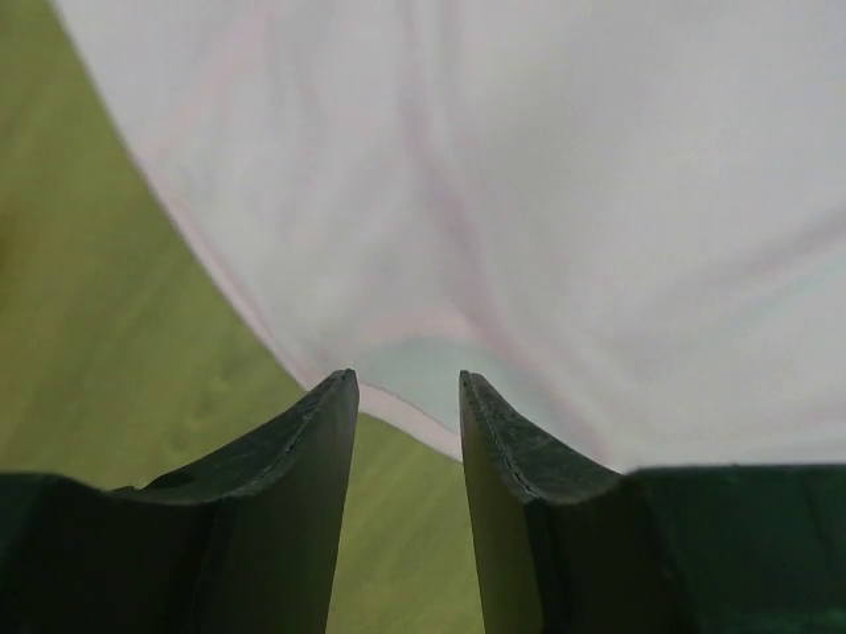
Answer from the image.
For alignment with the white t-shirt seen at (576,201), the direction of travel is right.
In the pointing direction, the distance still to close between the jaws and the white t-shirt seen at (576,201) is 121 mm.
